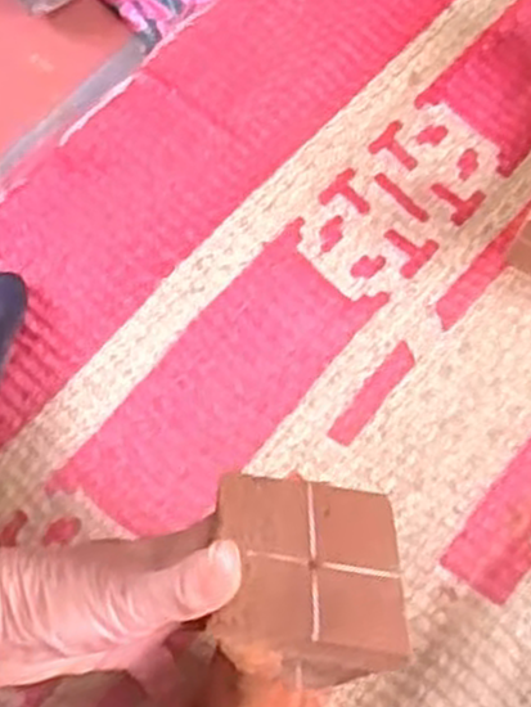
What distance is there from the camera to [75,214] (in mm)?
647

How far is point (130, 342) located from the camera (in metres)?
0.624

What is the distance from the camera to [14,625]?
15.42 inches

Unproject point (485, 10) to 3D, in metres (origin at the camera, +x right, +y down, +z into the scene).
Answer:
(0.150, -0.233, 0.671)

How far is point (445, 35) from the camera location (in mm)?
666

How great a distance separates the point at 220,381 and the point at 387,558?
21.7 cm

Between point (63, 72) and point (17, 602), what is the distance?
16.11 inches

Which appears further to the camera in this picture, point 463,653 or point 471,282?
point 471,282

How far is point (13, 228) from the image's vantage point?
64.5 cm

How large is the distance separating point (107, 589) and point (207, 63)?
0.392 metres

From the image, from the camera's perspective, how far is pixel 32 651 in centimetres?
39.8

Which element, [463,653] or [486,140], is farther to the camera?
[486,140]

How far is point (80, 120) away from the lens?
0.661 m

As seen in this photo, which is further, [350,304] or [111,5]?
[111,5]

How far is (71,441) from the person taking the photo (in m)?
0.609

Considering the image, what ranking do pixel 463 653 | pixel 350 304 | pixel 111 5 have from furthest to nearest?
pixel 111 5 → pixel 350 304 → pixel 463 653

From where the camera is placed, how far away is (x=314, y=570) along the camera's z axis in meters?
0.412

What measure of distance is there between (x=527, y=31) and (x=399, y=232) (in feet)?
0.553

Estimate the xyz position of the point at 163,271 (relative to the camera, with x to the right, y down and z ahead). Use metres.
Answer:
(-0.063, -0.051, 0.638)

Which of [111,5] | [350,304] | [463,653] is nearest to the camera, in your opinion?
[463,653]

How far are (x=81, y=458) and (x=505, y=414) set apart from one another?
25.0 cm

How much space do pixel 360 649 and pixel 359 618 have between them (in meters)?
0.011

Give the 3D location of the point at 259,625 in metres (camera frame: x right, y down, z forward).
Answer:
(-0.002, 0.099, 0.391)
